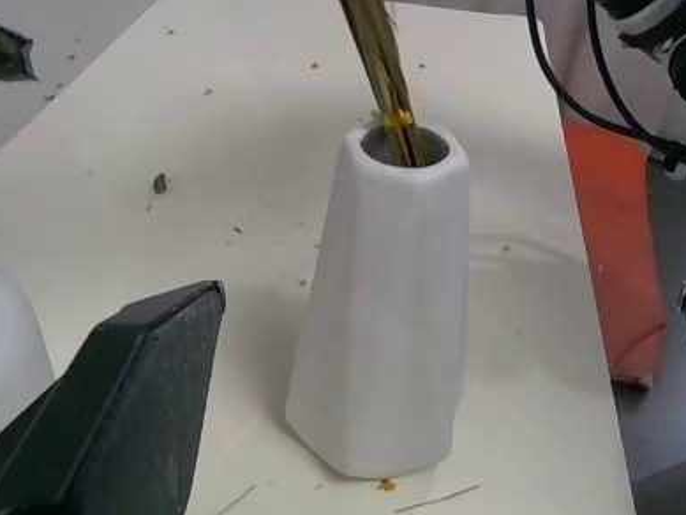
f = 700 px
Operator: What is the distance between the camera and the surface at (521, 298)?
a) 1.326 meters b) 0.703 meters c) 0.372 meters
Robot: c)
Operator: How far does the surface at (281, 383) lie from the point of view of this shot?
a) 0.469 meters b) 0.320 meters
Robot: b)
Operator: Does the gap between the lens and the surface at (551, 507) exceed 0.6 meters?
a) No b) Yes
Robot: a)
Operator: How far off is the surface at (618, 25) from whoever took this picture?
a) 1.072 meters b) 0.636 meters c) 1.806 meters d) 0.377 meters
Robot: d)
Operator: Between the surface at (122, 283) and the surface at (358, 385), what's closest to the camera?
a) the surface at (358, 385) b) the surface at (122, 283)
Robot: a)
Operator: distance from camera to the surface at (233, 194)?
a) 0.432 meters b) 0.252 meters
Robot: a)
